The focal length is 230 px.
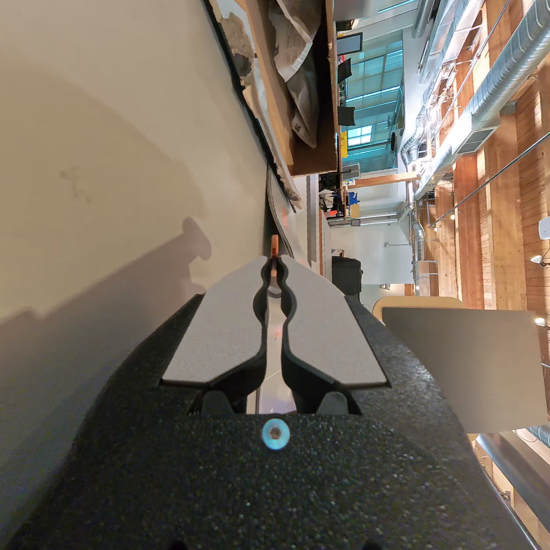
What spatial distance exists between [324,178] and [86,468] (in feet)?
16.147

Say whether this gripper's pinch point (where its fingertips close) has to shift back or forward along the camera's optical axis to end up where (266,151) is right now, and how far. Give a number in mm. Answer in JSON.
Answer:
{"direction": "forward", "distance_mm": 137}

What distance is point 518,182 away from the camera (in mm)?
3684

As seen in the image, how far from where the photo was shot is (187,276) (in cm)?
14.2

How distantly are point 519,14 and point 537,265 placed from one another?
3737mm

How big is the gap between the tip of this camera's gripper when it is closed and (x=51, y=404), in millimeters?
113

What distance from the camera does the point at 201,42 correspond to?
0.532ft

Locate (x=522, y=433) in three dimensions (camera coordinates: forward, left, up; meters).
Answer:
(2.808, -3.007, -1.926)

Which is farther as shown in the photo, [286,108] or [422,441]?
[286,108]

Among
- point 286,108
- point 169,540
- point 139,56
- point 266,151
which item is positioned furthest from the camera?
point 286,108

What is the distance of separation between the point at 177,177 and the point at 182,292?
68mm

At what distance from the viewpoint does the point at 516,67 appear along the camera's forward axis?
8.189ft

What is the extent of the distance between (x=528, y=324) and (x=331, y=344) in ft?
2.782

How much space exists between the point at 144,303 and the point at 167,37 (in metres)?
0.151

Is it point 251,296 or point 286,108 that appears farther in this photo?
point 286,108

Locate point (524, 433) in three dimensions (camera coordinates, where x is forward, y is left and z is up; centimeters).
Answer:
(277.7, -300.8, -190.8)

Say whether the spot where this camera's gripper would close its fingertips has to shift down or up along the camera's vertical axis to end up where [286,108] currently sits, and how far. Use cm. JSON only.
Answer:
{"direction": "up", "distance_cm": 24.9}

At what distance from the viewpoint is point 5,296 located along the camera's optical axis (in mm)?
68

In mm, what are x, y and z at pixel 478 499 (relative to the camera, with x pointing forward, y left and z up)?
(45, -39, -43)

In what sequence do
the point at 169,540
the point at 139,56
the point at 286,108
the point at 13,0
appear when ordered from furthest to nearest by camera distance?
the point at 286,108 > the point at 139,56 > the point at 13,0 > the point at 169,540

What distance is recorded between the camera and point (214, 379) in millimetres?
64

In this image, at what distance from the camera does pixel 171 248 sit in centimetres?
13.0

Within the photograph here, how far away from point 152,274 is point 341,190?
4.601 metres

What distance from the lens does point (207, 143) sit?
16.6 centimetres

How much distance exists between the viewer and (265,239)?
0.890 feet

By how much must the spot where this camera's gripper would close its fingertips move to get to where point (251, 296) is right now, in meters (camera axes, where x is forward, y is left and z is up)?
(-0.049, 0.009, -0.018)
